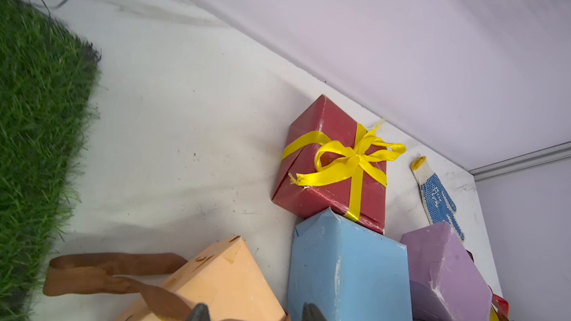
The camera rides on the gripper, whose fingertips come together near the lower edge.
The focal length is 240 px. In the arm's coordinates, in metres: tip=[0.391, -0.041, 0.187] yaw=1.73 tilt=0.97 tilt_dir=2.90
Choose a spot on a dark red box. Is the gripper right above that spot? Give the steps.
Dark red box: at (326, 190)
Where the gripper would land: (174, 300)
Gap right in the image ~ 0.135 m
Gap up in the image ~ 0.105 m
Image right, in the arm's axes = (cos(yaw), sin(yaw)) = (cos(1.73), sin(1.73)) = (-0.159, 0.987)
Image up, in the arm's axes = (-sin(yaw), cos(yaw)) = (-0.987, -0.159)
Move = gap right * image right + gap up * image up = 0.135 * (-0.159, 0.987) + 0.105 * (-0.987, -0.159) = (-0.125, 0.117) m
Goal = tip + move = (0.391, -0.041) + (-0.125, 0.117) = (0.266, 0.076) m
Distance to move = sqrt((-0.125)**2 + 0.117**2) = 0.171 m
Lined up (within 0.02 m)? 0.171 >= 0.02, so no
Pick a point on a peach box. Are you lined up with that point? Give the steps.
Peach box: at (226, 285)
Where the gripper would land: (174, 300)
Gap right in the image ~ 0.026 m
Gap up in the image ~ 0.012 m
Image right, in the arm's axes = (cos(yaw), sin(yaw)) = (cos(1.73), sin(1.73)) = (-0.159, 0.987)
Image up, in the arm's axes = (-sin(yaw), cos(yaw)) = (-0.987, -0.159)
Move = gap right * image right + gap up * image up = 0.026 * (-0.159, 0.987) + 0.012 * (-0.987, -0.159) = (-0.016, 0.024) m
Goal = tip + move = (0.391, -0.041) + (-0.016, 0.024) = (0.375, -0.017) m
Distance to move = sqrt((-0.016)**2 + 0.024**2) = 0.029 m
Lined up (within 0.02 m)? 0.029 >= 0.02, so no
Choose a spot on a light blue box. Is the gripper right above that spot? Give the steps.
Light blue box: at (348, 292)
Where the gripper would land: (174, 300)
Gap right in the image ~ 0.154 m
Gap up in the image ~ 0.006 m
Image right, in the arm's axes = (cos(yaw), sin(yaw)) = (cos(1.73), sin(1.73)) = (-0.159, 0.987)
Image up, in the arm's axes = (-sin(yaw), cos(yaw)) = (-0.987, -0.159)
Move = gap right * image right + gap up * image up = 0.154 * (-0.159, 0.987) + 0.006 * (-0.987, -0.159) = (-0.030, 0.151) m
Goal = tip + move = (0.391, -0.041) + (-0.030, 0.151) = (0.361, 0.110) m
Distance to move = sqrt((-0.030)**2 + 0.151**2) = 0.154 m
Lined up (within 0.02 m)? 0.154 >= 0.02, so no
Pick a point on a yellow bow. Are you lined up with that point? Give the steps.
Yellow bow: at (352, 161)
Where the gripper would land: (174, 300)
Gap right in the image ~ 0.168 m
Gap up in the image ~ 0.141 m
Image right, in the arm's axes = (cos(yaw), sin(yaw)) = (cos(1.73), sin(1.73)) = (-0.159, 0.987)
Image up, in the arm's axes = (-sin(yaw), cos(yaw)) = (-0.987, -0.159)
Move = gap right * image right + gap up * image up = 0.168 * (-0.159, 0.987) + 0.141 * (-0.987, -0.159) = (-0.166, 0.143) m
Goal = tip + move = (0.391, -0.041) + (-0.166, 0.143) = (0.225, 0.102) m
Distance to move = sqrt((-0.166)**2 + 0.143**2) = 0.219 m
Lined up (within 0.02 m)? 0.219 >= 0.02, so no
